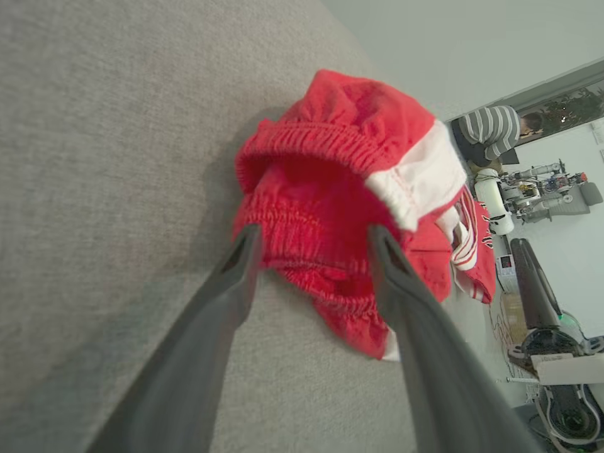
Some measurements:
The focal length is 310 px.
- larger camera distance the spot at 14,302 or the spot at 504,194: The spot at 504,194
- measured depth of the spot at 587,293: 295.9 cm
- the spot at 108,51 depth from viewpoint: 11.7 cm
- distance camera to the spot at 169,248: 12.1 cm
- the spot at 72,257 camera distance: 9.7 cm
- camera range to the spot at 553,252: 320.6 cm
